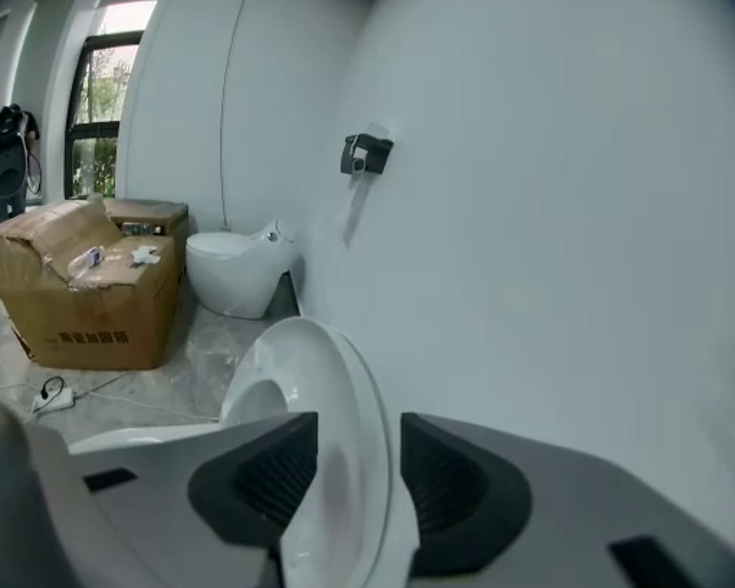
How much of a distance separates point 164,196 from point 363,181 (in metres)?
1.566

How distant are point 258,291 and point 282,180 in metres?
0.889

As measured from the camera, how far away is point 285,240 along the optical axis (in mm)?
1134

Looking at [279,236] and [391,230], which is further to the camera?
[279,236]

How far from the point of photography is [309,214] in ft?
4.601

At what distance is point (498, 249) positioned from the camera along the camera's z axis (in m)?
0.330

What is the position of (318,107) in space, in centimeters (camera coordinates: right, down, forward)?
(-32.6, -136.0, 127.5)

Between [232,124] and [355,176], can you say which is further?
[232,124]

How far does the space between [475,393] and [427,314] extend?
0.186 meters

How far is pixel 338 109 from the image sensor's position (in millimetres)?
1126

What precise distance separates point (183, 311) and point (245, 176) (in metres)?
1.043

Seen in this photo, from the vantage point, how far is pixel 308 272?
1.327m

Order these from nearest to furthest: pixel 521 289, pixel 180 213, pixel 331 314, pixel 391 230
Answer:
pixel 521 289 < pixel 391 230 < pixel 331 314 < pixel 180 213

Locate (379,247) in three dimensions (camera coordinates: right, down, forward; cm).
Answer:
(3.6, -13.9, 64.9)

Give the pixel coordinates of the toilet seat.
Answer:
(332, 443)

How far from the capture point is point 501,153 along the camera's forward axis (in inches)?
12.75

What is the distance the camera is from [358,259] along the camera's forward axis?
29.89 inches

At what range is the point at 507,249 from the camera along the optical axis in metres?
0.317
